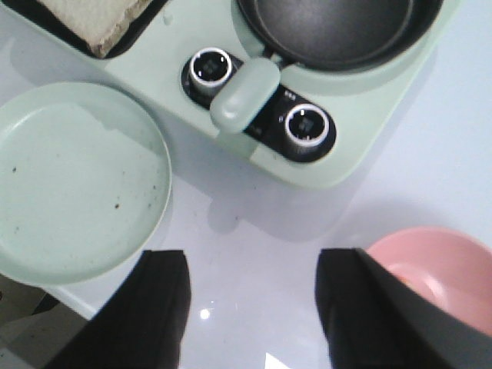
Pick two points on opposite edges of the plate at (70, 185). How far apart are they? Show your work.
Physical span ≈ 17.5 cm
Opposite edges: (86, 83), (86, 280)
Span in pixels = 280 − 83 = 197 px
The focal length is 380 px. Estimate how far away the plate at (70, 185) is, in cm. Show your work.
Distance from the camera = focal length × physical span ÷ span in pixels = 380 × 17.5 ÷ 197 = 33.8 cm
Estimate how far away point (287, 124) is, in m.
0.28
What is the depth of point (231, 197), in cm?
34.7
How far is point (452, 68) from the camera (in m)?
0.37
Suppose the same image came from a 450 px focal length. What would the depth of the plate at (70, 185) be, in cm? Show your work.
Distance from the camera = focal length × physical span ÷ span in pixels = 450 × 17.5 ÷ 197 = 40.0 cm
